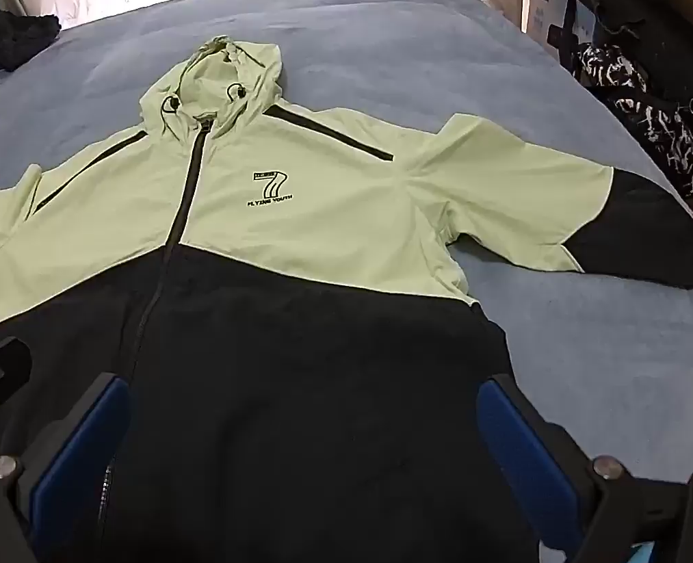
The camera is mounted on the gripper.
<question>Point (400, 390) and point (569, 265): how much farther off is the second one? No need to be exact.</question>
<answer>8 centimeters</answer>
<question>Report the depth value at point (535, 249). No need to be exact.</question>
<answer>37 centimeters</answer>
<question>Please determine whether point (360, 63) is closer to the camera than point (221, 213). (yes/no)</question>
<answer>no</answer>
